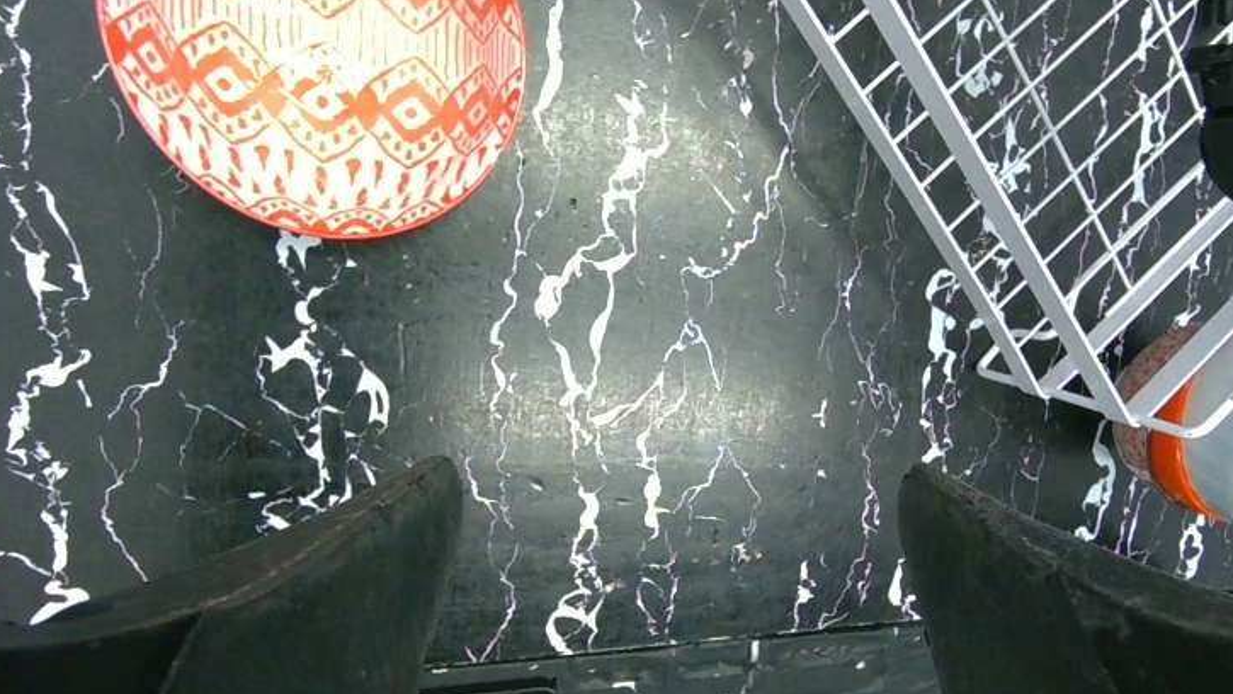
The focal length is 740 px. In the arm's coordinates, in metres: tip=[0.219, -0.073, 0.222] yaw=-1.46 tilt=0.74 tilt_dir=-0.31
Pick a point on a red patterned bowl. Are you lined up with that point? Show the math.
Red patterned bowl: at (318, 80)
Where the gripper would land if lowered straight down: (525, 327)
Gap right in the picture ≈ -0.075 m
Gap up in the picture ≈ 0.098 m
Picture right, in the arm's axes = (cos(yaw), sin(yaw)) = (cos(-1.46), sin(-1.46)) = (0.111, -0.994)
Picture up, in the arm's axes = (-sin(yaw), cos(yaw)) = (0.994, 0.111)
Move = gap right × picture right + gap up × picture up = -0.075 × (0.111, -0.994) + 0.098 × (0.994, 0.111) = (0.089, 0.085) m
Goal = tip + move = (0.219, -0.073) + (0.089, 0.085) = (0.308, 0.012) m
Length of the move = √(0.089² + 0.085²) = 0.123 m
Lined up (within 0.02 m)? 0.123 ≥ 0.02, so no
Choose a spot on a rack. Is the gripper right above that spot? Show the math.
Rack: at (1024, 262)
Where the gripper would land if lowered straight down: (525, 327)
Gap right in the picture ≈ 0.187 m
Gap up in the picture ≈ 0.033 m
Picture right, in the arm's axes = (cos(yaw), sin(yaw)) = (cos(-1.46), sin(-1.46)) = (0.111, -0.994)
Picture up, in the arm's axes = (-sin(yaw), cos(yaw)) = (0.994, 0.111)
Move = gap right × picture right + gap up × picture up = 0.187 × (0.111, -0.994) + 0.033 × (0.994, 0.111) = (0.054, -0.182) m
Goal = tip + move = (0.219, -0.073) + (0.054, -0.182) = (0.273, -0.255) m
Length of the move = √(0.054² + (-0.182)²) = 0.190 m
Lined up (within 0.02 m)? 0.190 ≥ 0.02, so no
